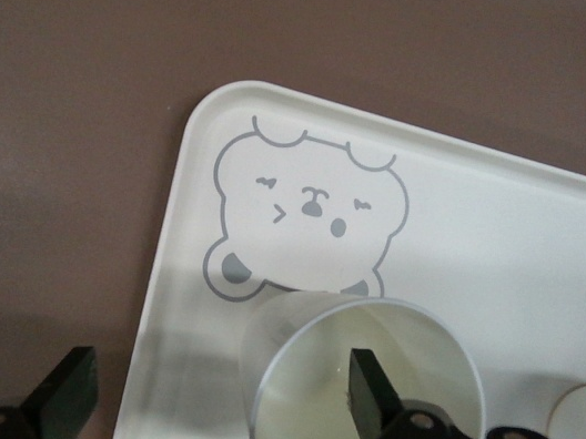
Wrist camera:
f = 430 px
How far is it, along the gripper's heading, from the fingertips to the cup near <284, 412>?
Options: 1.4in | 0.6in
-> 1.4in
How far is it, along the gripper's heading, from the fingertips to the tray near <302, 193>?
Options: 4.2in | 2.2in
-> 2.2in
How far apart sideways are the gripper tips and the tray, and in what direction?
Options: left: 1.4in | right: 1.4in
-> right: 1.4in
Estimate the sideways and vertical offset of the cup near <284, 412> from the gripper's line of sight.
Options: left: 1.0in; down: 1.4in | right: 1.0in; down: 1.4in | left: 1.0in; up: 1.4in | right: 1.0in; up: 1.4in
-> right: 1.0in; down: 1.4in
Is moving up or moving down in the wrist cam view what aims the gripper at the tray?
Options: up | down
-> up
